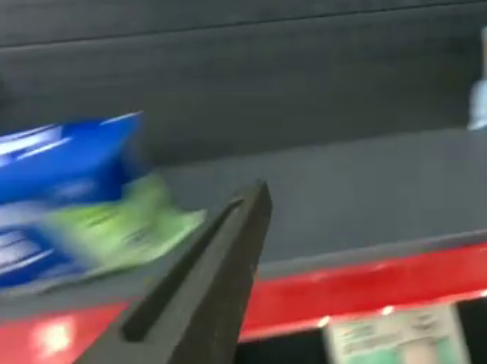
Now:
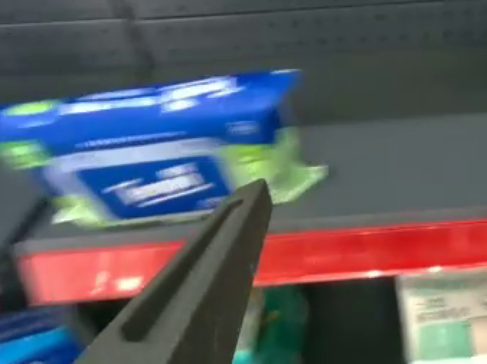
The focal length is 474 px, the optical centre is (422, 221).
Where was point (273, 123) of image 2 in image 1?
[116, 176]
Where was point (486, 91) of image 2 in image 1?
[387, 110]
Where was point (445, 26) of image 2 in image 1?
[344, 41]
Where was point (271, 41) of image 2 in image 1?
[149, 65]
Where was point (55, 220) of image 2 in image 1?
out of view
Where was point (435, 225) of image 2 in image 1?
[326, 273]
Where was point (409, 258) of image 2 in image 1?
[301, 311]
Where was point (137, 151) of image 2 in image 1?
out of view
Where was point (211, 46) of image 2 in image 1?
[78, 75]
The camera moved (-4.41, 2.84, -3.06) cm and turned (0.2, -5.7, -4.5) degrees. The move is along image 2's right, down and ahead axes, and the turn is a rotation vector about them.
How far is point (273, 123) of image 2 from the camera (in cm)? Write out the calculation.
Same point in image 1: (116, 176)
Lens distortion: small
With the camera's turn undone = (116, 176) rotated by (-0.2, 5.7, 4.5) degrees = (183, 159)
Parallax in x = 183 − 273 = -90 px
Pixels from centre = 183 − 422 = -239 px
Depth = (focal length × move right − pixels from centre × move ahead) ÷ parallax = (474 × (-4.41) − (-239) × (-3.06)) ÷ (-90) = (-2090.34 − 731.34) ÷ (-90) = -2821.68 ÷ (-90) = 31.4 cm
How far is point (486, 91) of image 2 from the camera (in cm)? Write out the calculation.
Same point in image 1: (387, 110)
Lens distortion: small
With the camera's turn undone = (387, 110) rotated by (-0.2, 5.7, 4.5) degrees = (443, 111)
Parallax in x = 443 − 486 = -43 px
Pixels from centre = 443 − 422 = 21 px
Depth = (focal length × move right − pixels from centre × move ahead) ÷ parallax = (474 × (-4.41) − 21 × (-3.06)) ÷ (-43) = (-2090.34 − (-64.26)) ÷ (-43) = -2026.08 ÷ (-43) = 47.1 cm
